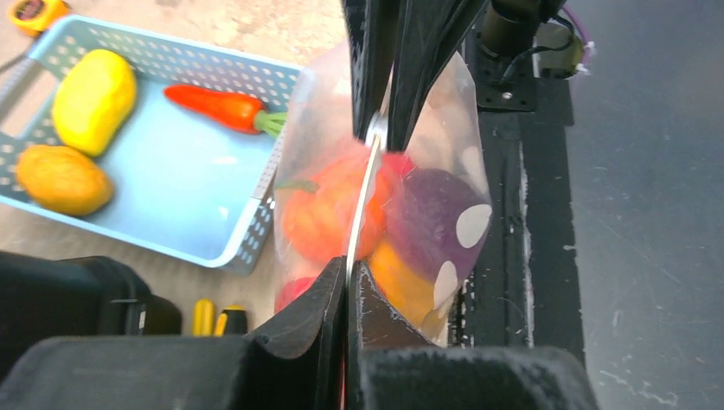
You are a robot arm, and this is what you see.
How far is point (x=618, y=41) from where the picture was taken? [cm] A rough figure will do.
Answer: Close to 46 cm.
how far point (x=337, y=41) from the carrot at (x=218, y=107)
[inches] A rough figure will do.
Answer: 7 in or so.
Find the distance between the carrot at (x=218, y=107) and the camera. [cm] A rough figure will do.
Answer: About 42 cm from the camera.
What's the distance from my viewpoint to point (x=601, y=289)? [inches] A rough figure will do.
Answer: Around 14 in.
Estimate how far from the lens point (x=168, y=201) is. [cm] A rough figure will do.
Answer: Maybe 41 cm.
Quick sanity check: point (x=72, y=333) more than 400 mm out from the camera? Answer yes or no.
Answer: no
